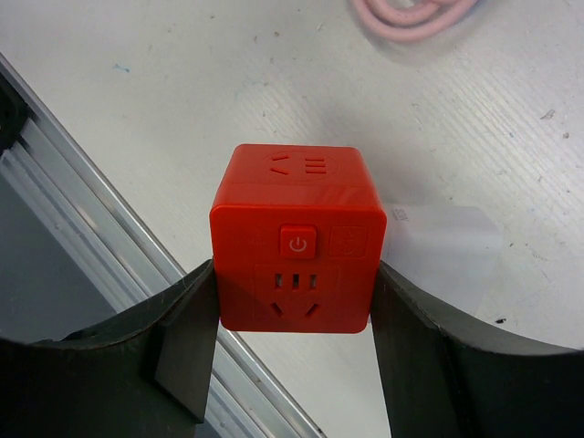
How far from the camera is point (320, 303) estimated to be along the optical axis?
136 mm

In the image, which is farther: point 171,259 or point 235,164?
point 171,259

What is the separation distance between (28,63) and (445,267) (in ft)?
1.221

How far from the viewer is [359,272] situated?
12.8 cm

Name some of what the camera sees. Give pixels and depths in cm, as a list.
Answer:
- red socket (292, 196): 12.0 cm

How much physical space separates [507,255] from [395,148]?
96mm

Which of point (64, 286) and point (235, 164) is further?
point (64, 286)

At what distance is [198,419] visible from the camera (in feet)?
0.363

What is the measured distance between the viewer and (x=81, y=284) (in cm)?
34.8

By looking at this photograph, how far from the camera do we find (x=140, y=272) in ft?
1.048

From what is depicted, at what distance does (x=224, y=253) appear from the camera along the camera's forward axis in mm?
123

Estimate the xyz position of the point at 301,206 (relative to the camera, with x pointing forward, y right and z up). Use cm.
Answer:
(11.5, 0.1, 0.6)

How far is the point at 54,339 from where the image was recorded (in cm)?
38.4

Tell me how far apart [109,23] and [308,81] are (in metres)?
0.168

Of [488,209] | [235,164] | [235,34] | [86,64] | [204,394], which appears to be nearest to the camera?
[204,394]

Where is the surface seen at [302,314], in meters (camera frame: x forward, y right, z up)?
(0.139, 0.001, -0.035)

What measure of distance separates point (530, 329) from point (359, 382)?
126mm

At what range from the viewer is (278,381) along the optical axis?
303 millimetres
